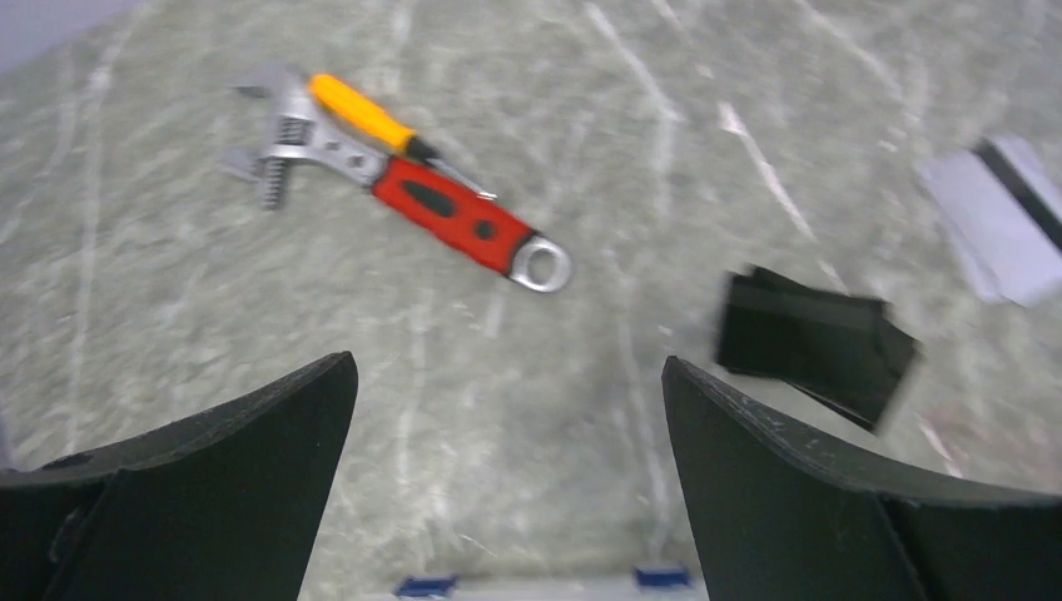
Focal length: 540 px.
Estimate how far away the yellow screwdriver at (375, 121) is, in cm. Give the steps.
Physical size ≈ 14.3 cm
Opposite edges: (311, 79), (490, 198)
Size in the image = √((490 − 311)² + (198 − 79)²) = 215 px
Distance from the camera = focal length × physical size ÷ size in the image = 540 × 14.3 ÷ 215 = 35.9 cm
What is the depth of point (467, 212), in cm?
32.3
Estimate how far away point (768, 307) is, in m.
0.307
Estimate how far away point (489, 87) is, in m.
0.353
